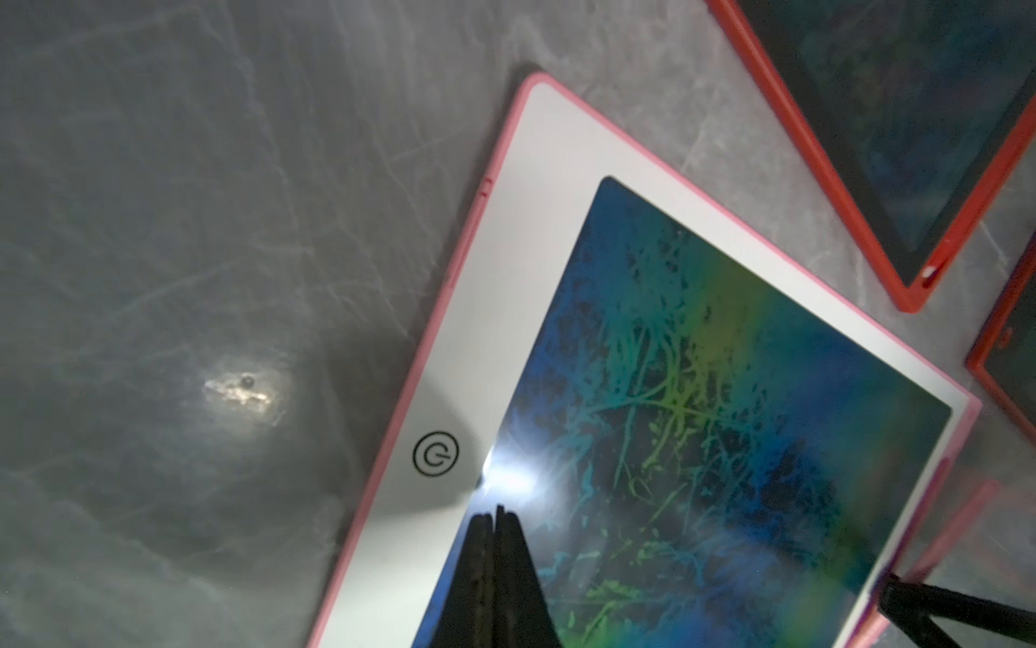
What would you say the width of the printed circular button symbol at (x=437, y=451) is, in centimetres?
1.3 cm
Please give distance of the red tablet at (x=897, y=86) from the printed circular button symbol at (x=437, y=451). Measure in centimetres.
19.7 cm
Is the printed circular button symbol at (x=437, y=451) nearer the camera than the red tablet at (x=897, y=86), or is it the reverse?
the printed circular button symbol
